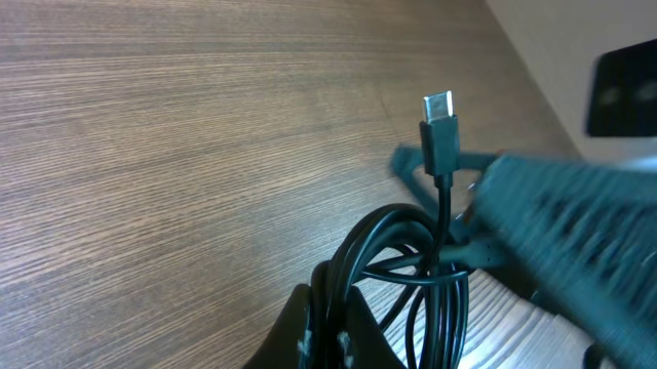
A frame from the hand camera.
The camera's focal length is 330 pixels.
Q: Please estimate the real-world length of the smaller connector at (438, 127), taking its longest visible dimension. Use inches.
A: The actual length of the smaller connector at (438, 127) is close to 1.1 inches.
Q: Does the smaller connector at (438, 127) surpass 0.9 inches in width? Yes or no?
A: no
